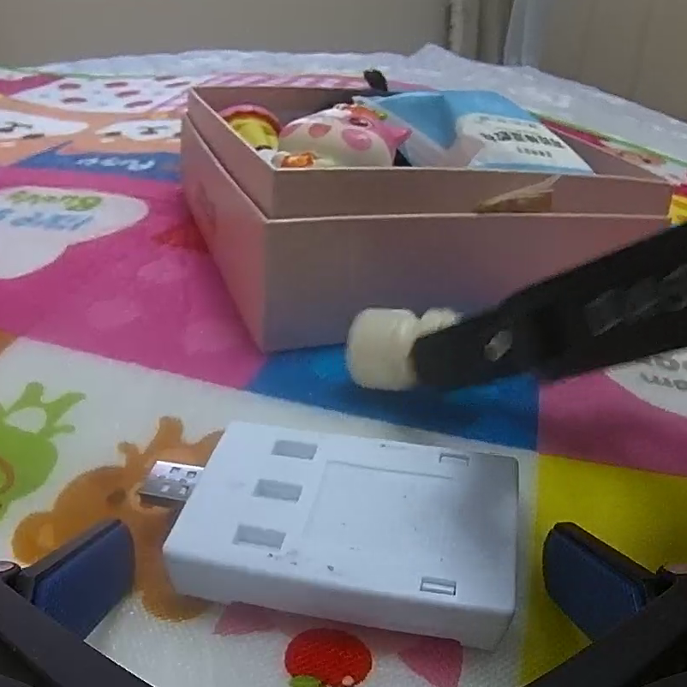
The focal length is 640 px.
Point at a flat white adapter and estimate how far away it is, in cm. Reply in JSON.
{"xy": [352, 539], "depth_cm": 13.3}
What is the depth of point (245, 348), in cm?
22.9
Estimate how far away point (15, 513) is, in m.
0.152
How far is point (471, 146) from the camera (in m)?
0.259
